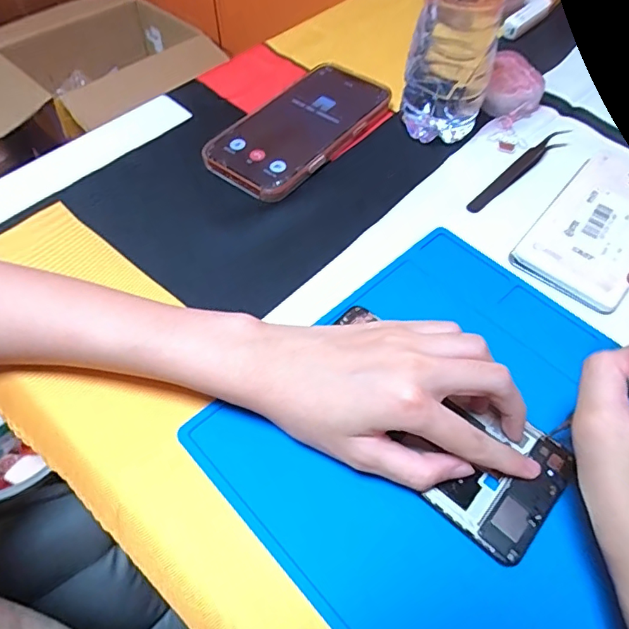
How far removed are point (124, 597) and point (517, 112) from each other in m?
0.55

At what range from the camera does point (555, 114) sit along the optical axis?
17.57 inches

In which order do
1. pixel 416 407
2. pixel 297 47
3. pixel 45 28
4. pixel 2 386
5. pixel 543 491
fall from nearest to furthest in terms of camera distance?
pixel 416 407, pixel 543 491, pixel 2 386, pixel 297 47, pixel 45 28

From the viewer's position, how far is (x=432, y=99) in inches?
15.53

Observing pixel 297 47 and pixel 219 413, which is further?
pixel 297 47

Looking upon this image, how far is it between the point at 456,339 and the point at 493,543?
0.10 meters

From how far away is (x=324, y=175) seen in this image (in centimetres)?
39.6

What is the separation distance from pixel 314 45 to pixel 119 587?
0.55 metres

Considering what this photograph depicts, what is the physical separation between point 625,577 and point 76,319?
26.6 cm

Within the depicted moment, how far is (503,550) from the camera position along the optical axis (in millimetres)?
238

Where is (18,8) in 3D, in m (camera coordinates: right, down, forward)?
(-0.611, -0.630, 1.043)

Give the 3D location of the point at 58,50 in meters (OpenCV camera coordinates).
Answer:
(-0.465, -0.479, 0.921)

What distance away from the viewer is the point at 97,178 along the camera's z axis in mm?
404

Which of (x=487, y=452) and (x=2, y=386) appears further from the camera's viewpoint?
(x=2, y=386)

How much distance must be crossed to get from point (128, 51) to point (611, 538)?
3.708ft

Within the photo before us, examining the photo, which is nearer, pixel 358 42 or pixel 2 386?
pixel 2 386

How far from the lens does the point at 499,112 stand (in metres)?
0.44

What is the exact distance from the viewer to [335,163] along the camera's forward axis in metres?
0.41

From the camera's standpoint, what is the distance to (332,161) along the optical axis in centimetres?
40.8

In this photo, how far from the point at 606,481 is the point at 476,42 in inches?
11.83

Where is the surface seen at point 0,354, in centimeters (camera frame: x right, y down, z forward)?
(-17.2, 2.2, 27.6)

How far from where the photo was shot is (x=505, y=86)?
1.401 ft

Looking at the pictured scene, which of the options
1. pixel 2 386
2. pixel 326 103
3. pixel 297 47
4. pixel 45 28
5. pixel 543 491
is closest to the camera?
pixel 543 491
